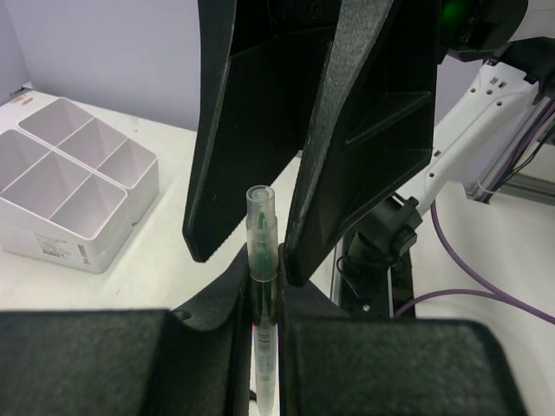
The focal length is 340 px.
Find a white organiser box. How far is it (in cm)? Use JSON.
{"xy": [80, 182], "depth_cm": 45.5}
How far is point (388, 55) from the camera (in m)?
0.113
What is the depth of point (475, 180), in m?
0.711
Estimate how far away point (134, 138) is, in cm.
67.2
